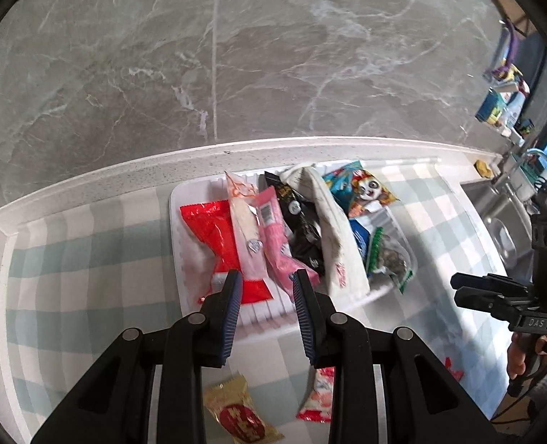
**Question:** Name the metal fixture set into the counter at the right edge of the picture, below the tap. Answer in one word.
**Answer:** Sink

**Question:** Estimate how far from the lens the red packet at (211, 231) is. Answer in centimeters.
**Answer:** 20.6 centimeters

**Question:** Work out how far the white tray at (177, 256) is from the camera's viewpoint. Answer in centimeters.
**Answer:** 20.8 centimeters

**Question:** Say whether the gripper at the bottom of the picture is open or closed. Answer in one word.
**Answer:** Open

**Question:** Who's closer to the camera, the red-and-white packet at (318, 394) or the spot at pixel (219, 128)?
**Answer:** The red-and-white packet at (318, 394)

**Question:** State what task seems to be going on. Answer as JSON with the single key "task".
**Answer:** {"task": "moving snack packets between the table and the tray"}

